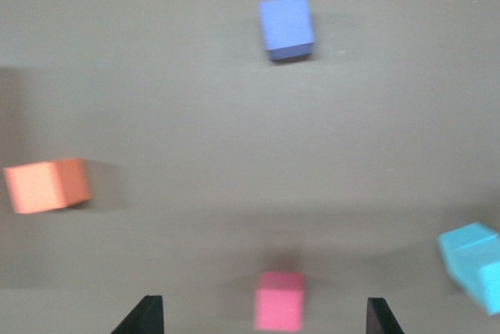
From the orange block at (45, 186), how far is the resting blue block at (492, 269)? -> approximately 56.8 centimeters
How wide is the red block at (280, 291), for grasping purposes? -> approximately 6.4 centimeters
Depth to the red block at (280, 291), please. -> approximately 46.5 centimeters
